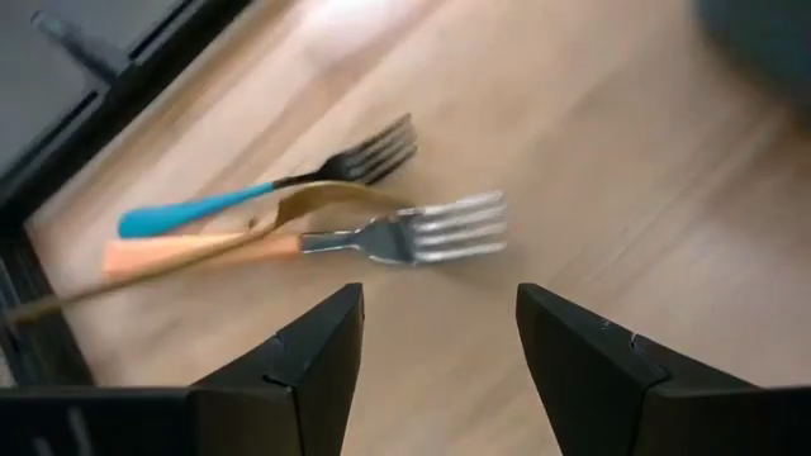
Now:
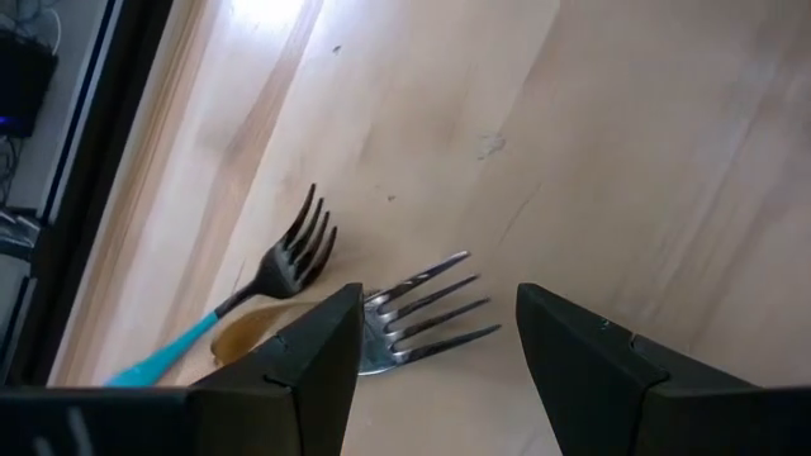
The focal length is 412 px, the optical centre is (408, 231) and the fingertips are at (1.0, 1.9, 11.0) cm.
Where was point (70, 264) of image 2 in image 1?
[140, 98]
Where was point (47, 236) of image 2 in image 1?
[133, 69]
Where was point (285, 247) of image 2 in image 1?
[355, 154]
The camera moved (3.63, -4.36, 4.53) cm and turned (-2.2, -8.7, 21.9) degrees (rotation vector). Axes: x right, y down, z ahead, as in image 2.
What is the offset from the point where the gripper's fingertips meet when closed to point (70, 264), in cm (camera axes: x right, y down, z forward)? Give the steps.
Same point in image 1: (140, 98)
Lens distortion: small
Without the rotation = (140, 98) rotated by (2.2, 8.7, -21.9) degrees = (189, 183)
Parallax in x = 189 − 70 = 119 px
Pixels from centre = 189 − 408 = -219 px
Depth = (focal length × move right − pixels from centre × move ahead) / parallax = (412 × 3.63 − (-219) × 4.53) / 119 = (1495.56 − (-992.07)) / 119 = 2487.63 / 119 = 20.9 cm
Right of the camera ≈ -17.4 cm
Down from the camera ≈ 1.7 cm
Offset = (right, down, depth) − fingertips = (-17.4, 1.7, 20.9) − (1.0, 1.9, 11.0) = (-18.4, -0.2, 9.9) cm
Is that point where the fingertips would close? no
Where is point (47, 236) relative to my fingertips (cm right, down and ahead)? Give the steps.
Same point in image 1: (133, 69)
Lens distortion: small
Without the rotation = (133, 69) rotated by (2.2, 8.7, -21.9) degrees = (174, 161)
Parallax in x = 174 − 47 = 127 px
Pixels from centre = 174 − 408 = -234 px
Depth = (focal length × move right − pixels from centre × move ahead) / parallax = (412 × 3.63 − (-234) × 4.53) / 127 = (1495.56 − (-1060.02)) / 127 = 2555.58 / 127 = 20.1 cm
Right of the camera ≈ -17.9 cm
Down from the camera ≈ 0.2 cm
Offset = (right, down, depth) − fingertips = (-17.9, 0.2, 20.1) − (1.0, 1.9, 11.0) = (-18.9, -1.7, 9.1) cm
Is that point where the fingertips would close? no
